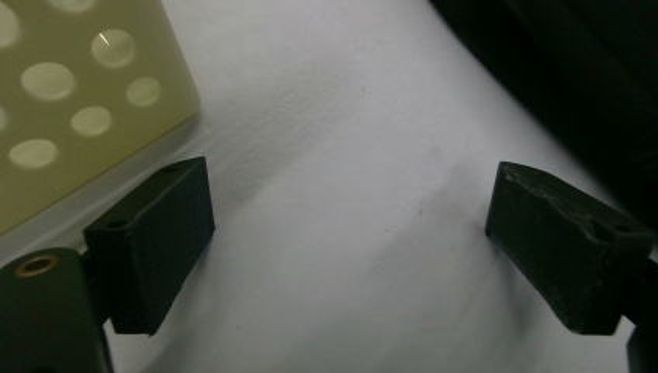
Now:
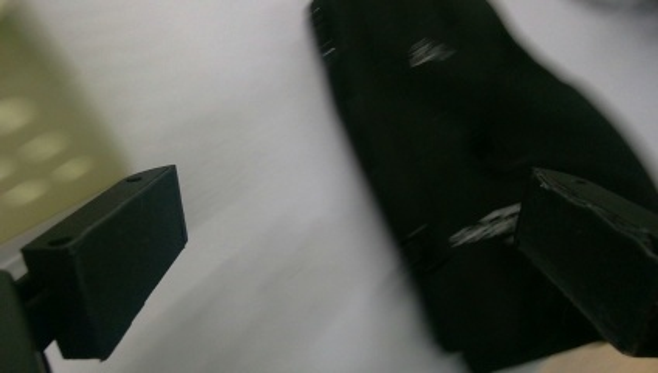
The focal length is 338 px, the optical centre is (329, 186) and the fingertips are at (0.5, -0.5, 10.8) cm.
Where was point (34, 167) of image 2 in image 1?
[100, 79]
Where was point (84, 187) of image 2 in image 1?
[155, 120]
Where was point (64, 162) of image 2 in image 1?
[133, 80]
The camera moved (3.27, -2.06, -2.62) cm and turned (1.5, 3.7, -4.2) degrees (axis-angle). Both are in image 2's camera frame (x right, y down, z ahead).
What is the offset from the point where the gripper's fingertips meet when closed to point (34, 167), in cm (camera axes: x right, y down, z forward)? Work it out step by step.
Match in image 1: (100, 79)
Lens distortion: small
Corrected for the turn = (100, 79) rotated by (-1.5, -3.7, 4.2) degrees = (78, 66)
Disparity in y = 66 - 167 = -101 px
Pixels from centre = 66 - 186 = -120 px
Depth = (focal length · move down - pixels from centre · move ahead) / disparity = (338 · (-2.06) - (-120) · (-2.62)) / (-101) = (-696.28 - 314.4) / (-101) = -1010.68 / (-101) = 10.0 cm
Right of the camera = (x - centre x) · depth / focal length = (34 - 329) · 10.0 / 338 = -8.7 cm
Down from the camera = (y - centre y) · depth / focal length = (167 - 186) · 10.0 / 338 = -0.6 cm
From the fingertips = (right, down, depth) - fingertips = (-8.7, -0.6, 10.0) - (0.5, -0.5, 10.8) = (-9.2, -0.1, -0.8) cm
Between the fingers? no
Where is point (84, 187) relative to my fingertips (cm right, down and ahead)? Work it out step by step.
Match in image 1: (155, 120)
Lens distortion: small
Corrected for the turn = (155, 120) rotated by (-1.5, -3.7, 4.2) degrees = (133, 113)
Disparity in y = 113 - 187 = -74 px
Pixels from centre = 113 - 186 = -73 px
Depth = (focal length · move down - pixels from centre · move ahead) / disparity = (338 · (-2.06) - (-73) · (-2.62)) / (-74) = (-696.28 - 191.26) / (-74) = -887.54 / (-74) = 12.0 cm
Right of the camera = (x - centre x) · depth / focal length = (84 - 329) · 12.0 / 338 = -8.7 cm
Down from the camera = (y - centre y) · depth / focal length = (187 - 186) · 12.0 / 338 = 0.0 cm
From the fingertips = (right, down, depth) - fingertips = (-8.7, 0.0, 12.0) - (0.5, -0.5, 10.8) = (-9.2, 0.5, 1.2) cm
Between the fingers? no
